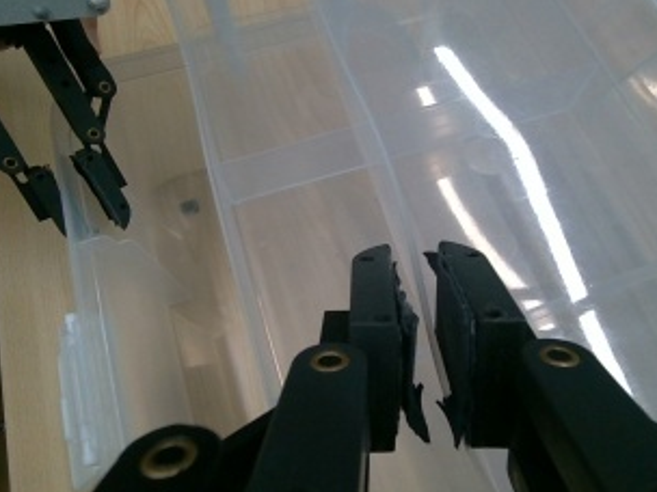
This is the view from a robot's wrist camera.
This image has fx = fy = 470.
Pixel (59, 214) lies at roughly 9.0 in from the camera.
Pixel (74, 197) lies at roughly 9.2 in from the camera.
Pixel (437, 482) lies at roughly 10.2 in from the camera.
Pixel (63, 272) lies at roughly 12.6 in from the camera.
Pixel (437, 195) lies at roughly 12.7 in from the camera.
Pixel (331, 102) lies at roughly 14.5 in from the camera.
